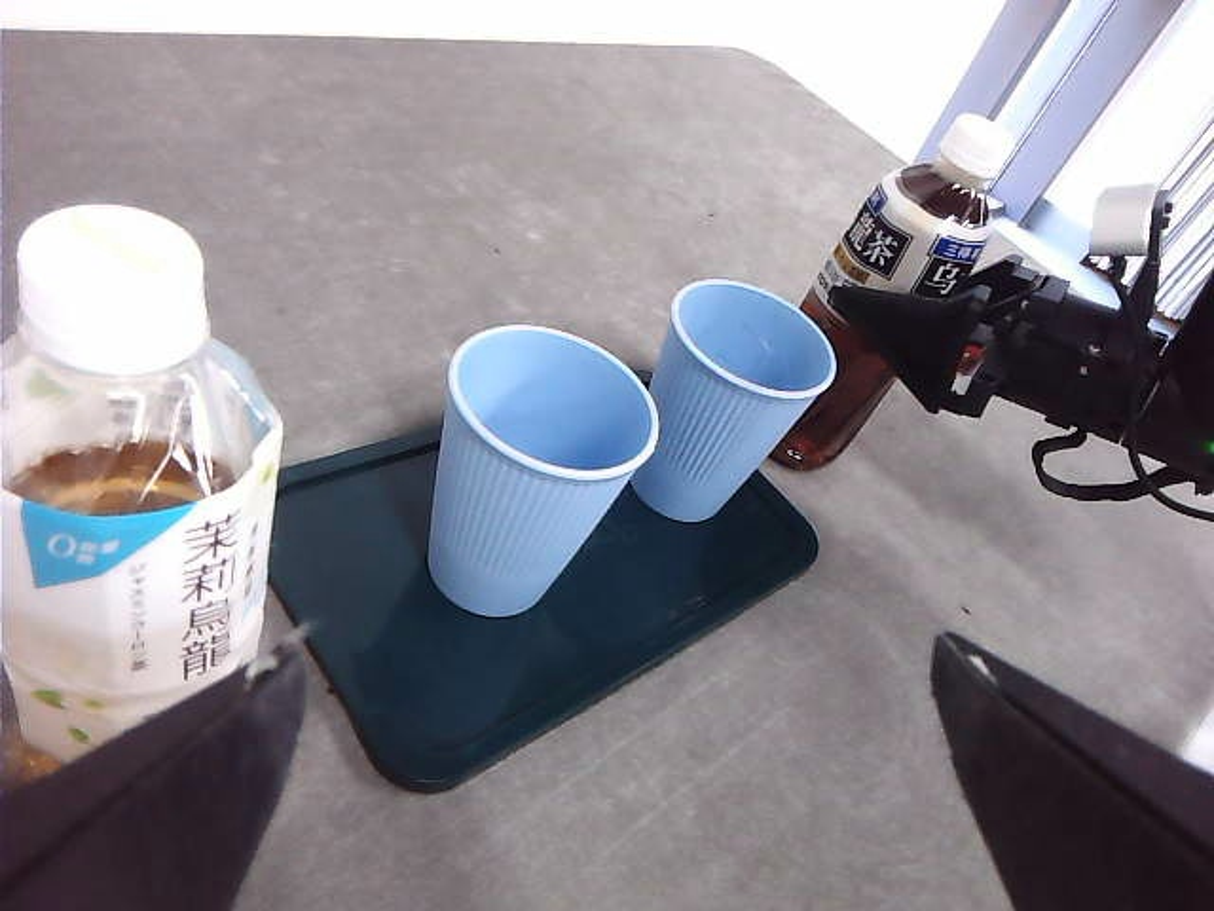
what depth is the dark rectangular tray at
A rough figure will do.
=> 35 centimetres, roughly.
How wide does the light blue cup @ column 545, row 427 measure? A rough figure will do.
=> That'd be about 7 centimetres.
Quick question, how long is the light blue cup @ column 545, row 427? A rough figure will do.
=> around 12 centimetres
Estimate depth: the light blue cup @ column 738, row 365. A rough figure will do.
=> Roughly 45 centimetres from the viewpoint.
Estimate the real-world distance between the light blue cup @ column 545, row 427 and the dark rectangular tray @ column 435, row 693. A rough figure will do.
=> approx 12 centimetres
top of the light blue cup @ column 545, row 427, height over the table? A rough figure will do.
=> It reaches 11 centimetres.
